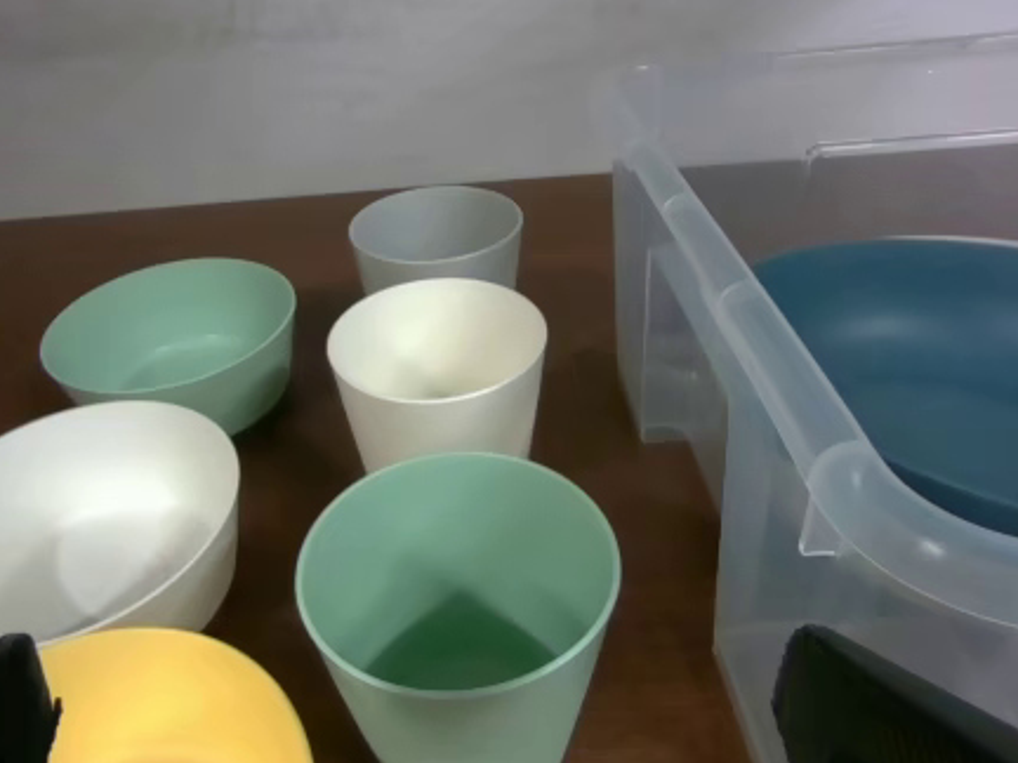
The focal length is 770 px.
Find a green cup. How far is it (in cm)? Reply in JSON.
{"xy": [458, 556], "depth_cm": 23.2}
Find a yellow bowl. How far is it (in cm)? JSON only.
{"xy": [180, 750], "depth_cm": 23.3}
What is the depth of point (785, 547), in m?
0.189
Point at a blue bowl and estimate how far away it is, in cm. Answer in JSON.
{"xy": [993, 342], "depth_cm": 32.6}
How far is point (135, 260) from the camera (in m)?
0.535
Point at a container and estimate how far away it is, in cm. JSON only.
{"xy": [988, 137], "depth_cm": 31.9}
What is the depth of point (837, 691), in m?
0.083
